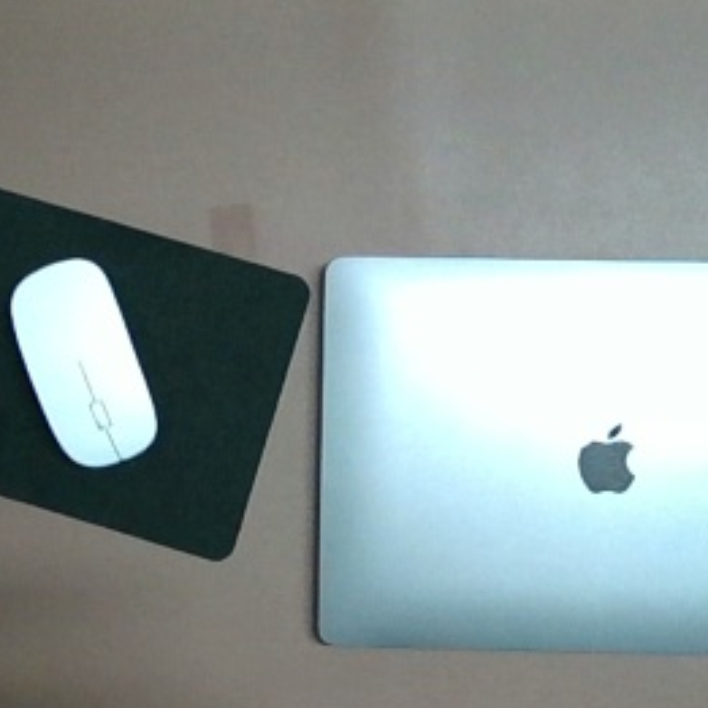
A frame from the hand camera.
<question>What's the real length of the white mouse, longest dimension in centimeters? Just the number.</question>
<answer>11.0</answer>
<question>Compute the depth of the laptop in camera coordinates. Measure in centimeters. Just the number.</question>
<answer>56.6</answer>
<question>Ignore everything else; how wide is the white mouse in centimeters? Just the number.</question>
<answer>5.5</answer>
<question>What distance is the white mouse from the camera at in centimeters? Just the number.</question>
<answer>55.7</answer>
